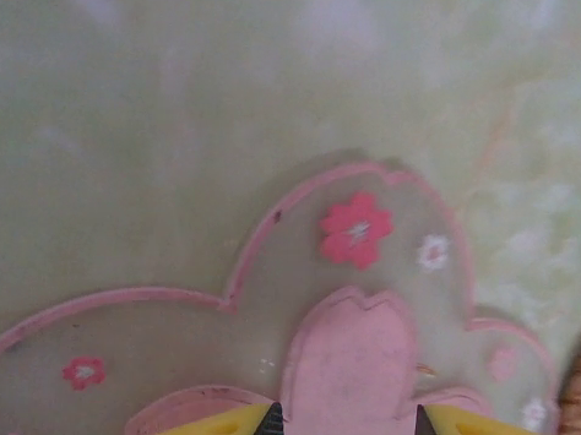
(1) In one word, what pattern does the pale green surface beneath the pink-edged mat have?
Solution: Marbled
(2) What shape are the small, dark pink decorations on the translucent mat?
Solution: The small, dark pink decorations are shaped like flowers.
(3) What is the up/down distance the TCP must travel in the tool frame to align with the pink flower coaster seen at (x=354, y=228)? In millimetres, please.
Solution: 21 mm up in the wrist view.
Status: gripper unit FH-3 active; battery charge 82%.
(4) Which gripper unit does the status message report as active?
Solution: The status message reports that gripper unit FH-3 is active.
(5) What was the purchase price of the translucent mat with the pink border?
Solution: The photo does not show what the mat cost, so its price cannot be determined.
